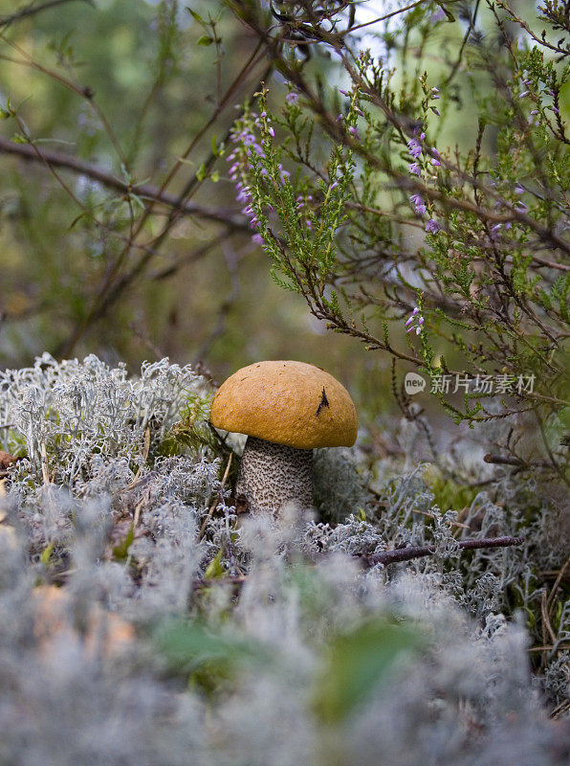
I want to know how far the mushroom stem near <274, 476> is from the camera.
14.8 inches
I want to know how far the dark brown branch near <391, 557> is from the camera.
12.4 inches
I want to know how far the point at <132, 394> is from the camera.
15.1 inches
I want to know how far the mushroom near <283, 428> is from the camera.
13.6 inches
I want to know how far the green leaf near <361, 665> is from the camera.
7.7 inches
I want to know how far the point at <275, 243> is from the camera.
13.8 inches
